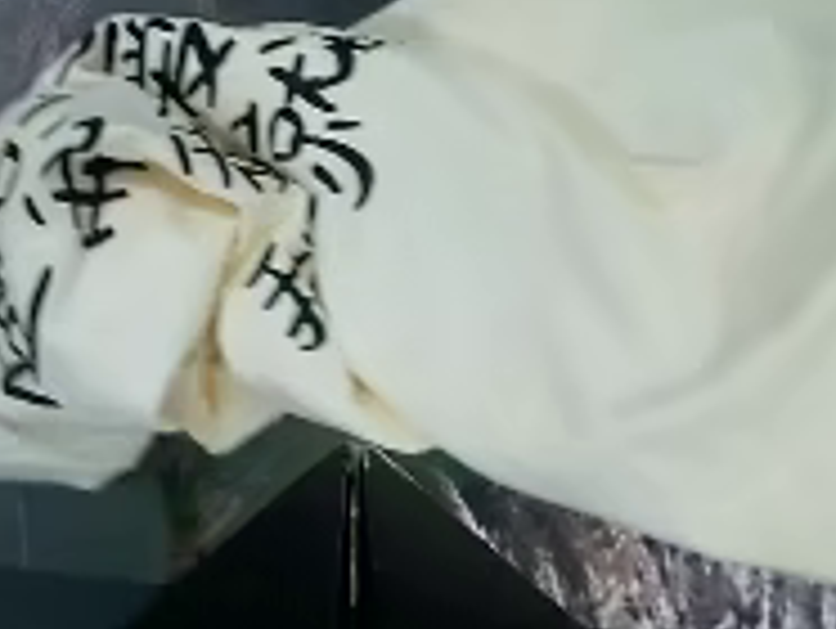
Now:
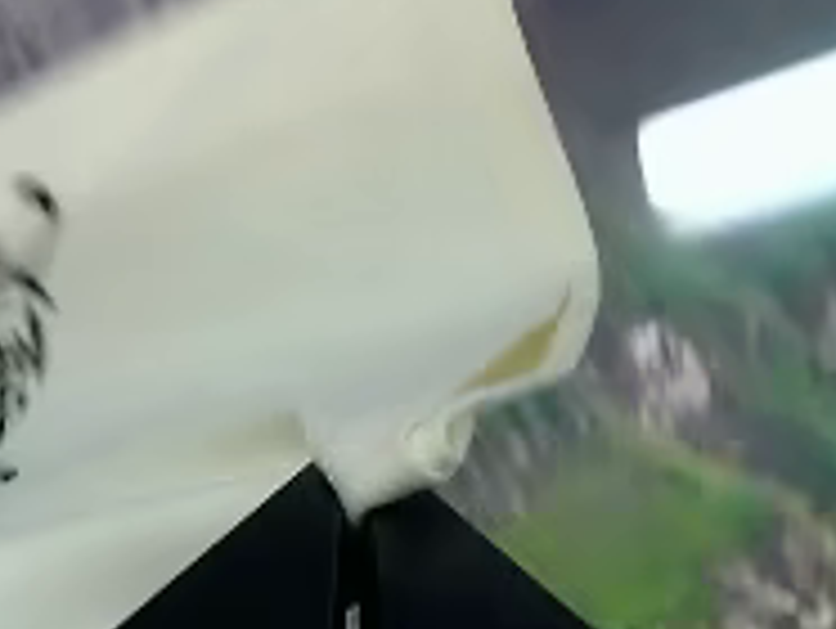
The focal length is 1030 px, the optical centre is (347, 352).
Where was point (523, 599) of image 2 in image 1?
on the gripper
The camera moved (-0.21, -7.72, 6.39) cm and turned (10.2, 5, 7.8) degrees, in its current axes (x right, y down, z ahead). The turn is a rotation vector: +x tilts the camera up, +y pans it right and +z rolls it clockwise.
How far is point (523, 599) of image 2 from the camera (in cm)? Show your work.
Match in image 1: it moves with the camera, so can't triangulate
Depth by eye ≈ 15.7 cm
